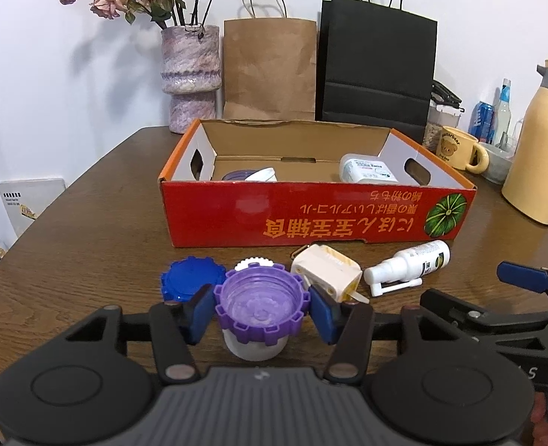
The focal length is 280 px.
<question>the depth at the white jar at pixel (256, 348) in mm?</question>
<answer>155</answer>
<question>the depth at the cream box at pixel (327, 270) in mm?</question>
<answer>190</answer>
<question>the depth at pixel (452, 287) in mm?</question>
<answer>232</answer>
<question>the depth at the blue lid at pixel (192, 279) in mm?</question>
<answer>205</answer>
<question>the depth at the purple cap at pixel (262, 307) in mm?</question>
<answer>145</answer>
